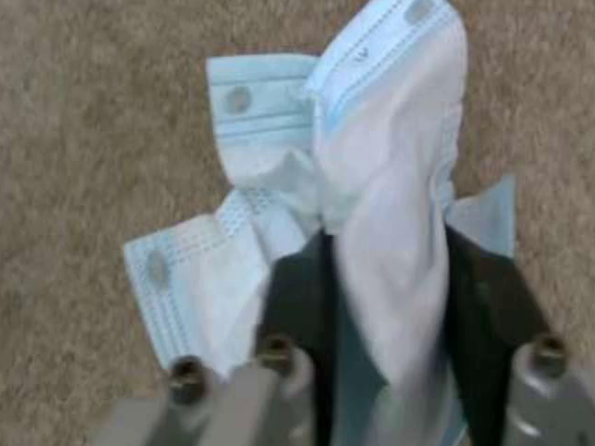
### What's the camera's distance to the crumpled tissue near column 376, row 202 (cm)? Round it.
Around 11 cm.

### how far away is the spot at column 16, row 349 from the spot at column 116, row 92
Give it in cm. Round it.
Around 7 cm.

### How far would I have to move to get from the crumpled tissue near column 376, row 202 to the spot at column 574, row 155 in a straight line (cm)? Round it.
Around 7 cm.

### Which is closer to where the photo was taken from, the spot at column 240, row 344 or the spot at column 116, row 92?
The spot at column 240, row 344.

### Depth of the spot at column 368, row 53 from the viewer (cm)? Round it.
Around 13 cm.

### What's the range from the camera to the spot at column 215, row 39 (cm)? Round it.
Around 16 cm.

